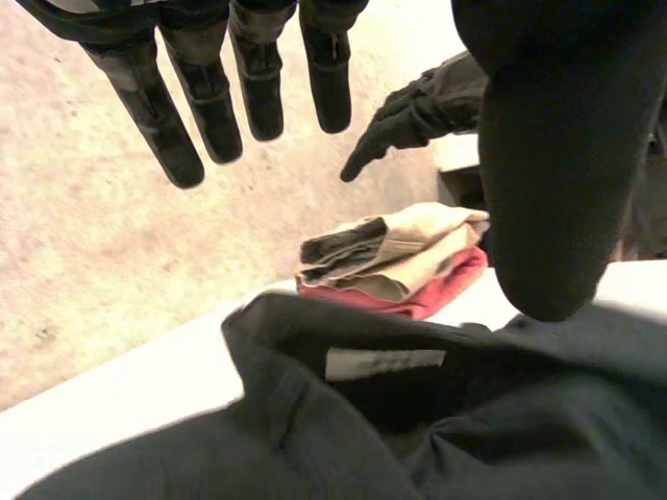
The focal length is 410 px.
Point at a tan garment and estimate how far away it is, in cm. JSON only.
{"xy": [360, 245], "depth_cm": 47.5}
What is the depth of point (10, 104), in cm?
54.0
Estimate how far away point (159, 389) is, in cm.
45.6
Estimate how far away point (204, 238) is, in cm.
76.5
